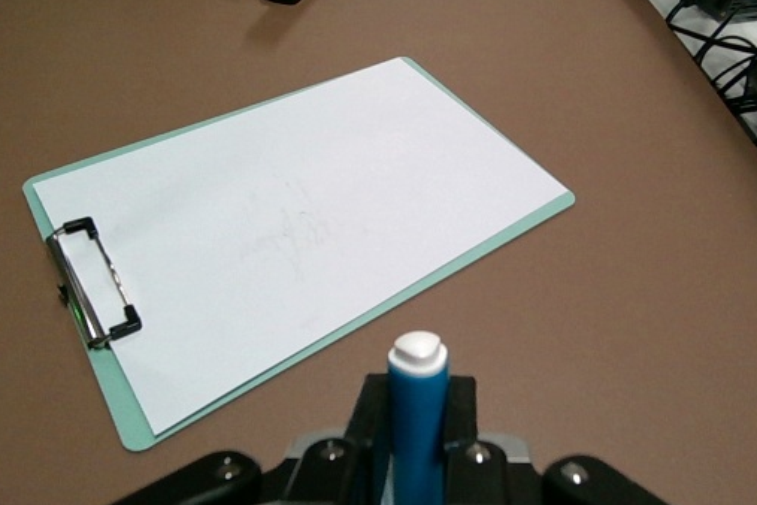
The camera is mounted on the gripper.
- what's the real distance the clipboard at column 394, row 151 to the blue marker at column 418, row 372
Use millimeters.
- 308 mm.
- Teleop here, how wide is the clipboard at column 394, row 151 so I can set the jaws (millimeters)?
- 297 mm.
